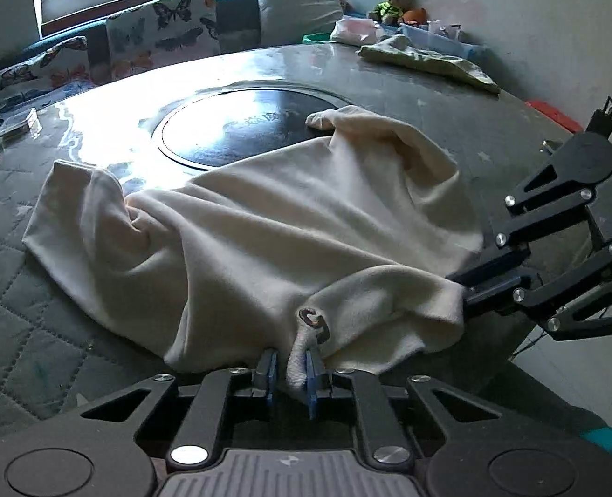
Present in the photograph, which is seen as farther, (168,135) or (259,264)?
(168,135)

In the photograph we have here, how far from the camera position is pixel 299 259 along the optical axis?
19.9 centimetres

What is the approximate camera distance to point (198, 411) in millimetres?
75

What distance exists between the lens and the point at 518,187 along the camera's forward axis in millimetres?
190

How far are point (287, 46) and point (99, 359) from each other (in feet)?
2.407

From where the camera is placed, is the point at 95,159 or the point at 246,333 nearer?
the point at 246,333

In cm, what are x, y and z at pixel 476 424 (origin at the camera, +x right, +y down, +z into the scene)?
(4.0, 4.0, 6.6)

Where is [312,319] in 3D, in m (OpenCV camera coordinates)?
(0.003, 0.035, 0.170)

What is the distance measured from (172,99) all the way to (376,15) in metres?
2.020

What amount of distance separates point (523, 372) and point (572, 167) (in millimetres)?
134

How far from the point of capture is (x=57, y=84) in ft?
4.028

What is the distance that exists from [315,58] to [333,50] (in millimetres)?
110

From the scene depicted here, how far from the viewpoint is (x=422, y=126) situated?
0.412 meters

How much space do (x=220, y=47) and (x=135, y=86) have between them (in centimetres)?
153.7

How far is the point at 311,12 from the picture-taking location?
1.792 metres

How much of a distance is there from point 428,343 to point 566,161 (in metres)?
0.144

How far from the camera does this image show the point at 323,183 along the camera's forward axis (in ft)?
0.897

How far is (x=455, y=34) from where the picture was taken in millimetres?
1417

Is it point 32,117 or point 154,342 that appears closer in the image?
point 154,342

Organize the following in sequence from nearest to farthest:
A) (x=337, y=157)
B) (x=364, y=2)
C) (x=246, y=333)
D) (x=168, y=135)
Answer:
(x=246, y=333) → (x=337, y=157) → (x=168, y=135) → (x=364, y=2)

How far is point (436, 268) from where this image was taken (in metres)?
0.217

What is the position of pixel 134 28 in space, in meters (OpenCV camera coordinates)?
(-0.855, -1.154, 1.360)

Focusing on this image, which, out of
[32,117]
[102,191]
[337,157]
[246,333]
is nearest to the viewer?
[246,333]
